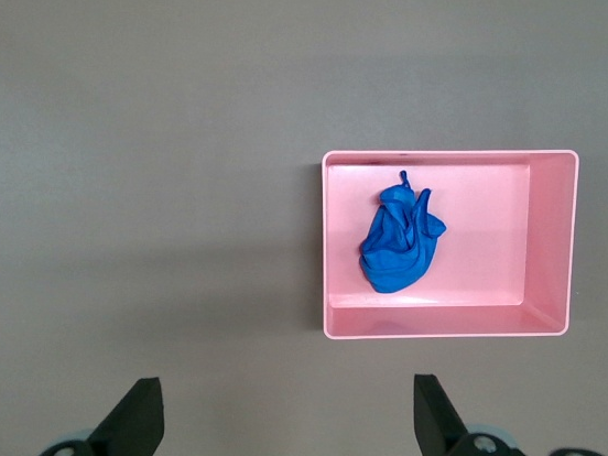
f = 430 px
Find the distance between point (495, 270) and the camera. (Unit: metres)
0.632m.
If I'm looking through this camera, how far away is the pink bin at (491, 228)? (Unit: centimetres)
62.4cm.
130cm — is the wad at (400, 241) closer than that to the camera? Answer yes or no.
Yes.
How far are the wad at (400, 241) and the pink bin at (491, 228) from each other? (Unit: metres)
0.150m.
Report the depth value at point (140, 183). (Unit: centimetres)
62.6cm.
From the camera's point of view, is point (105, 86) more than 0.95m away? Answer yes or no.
No.
